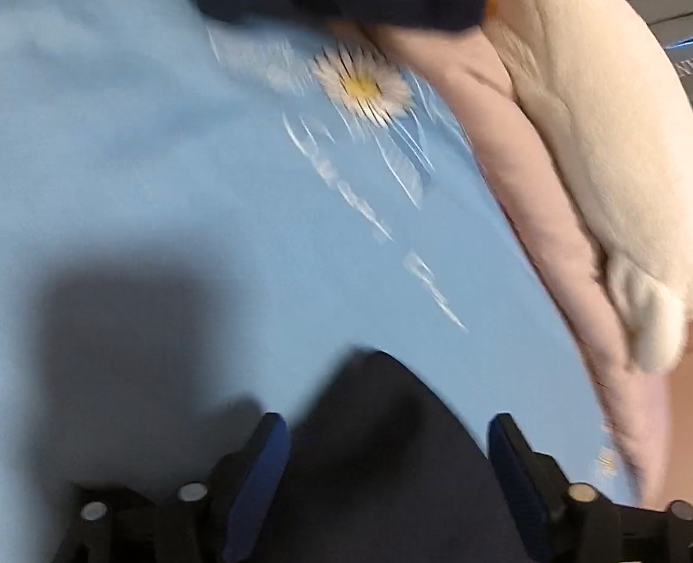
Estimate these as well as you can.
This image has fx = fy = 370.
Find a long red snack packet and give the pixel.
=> I don't see a long red snack packet.
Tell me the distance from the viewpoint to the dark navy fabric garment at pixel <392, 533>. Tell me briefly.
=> Depth: 150 millimetres.
